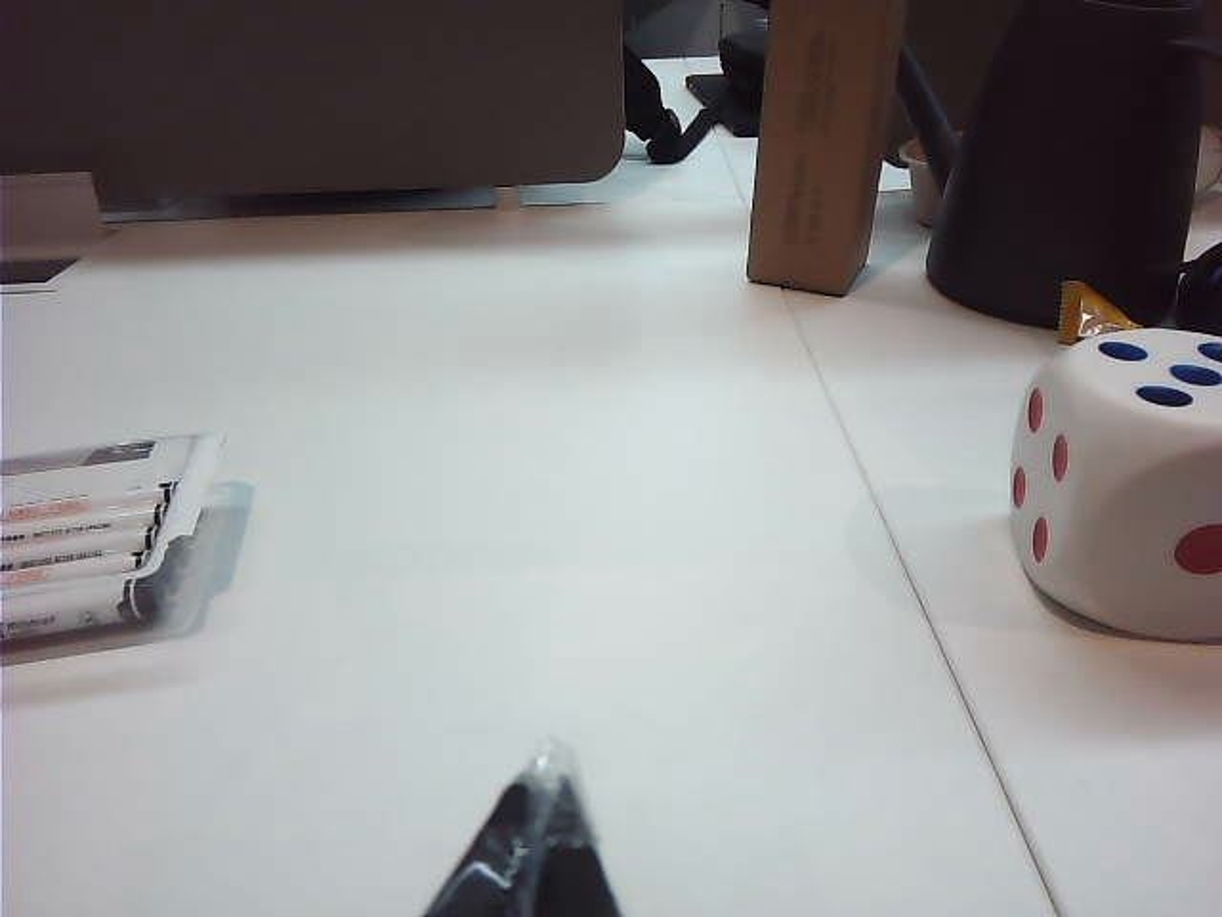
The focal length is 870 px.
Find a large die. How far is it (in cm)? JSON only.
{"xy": [1117, 440], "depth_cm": 27.1}
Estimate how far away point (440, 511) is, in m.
0.38
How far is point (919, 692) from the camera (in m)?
0.28
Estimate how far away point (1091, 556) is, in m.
0.29
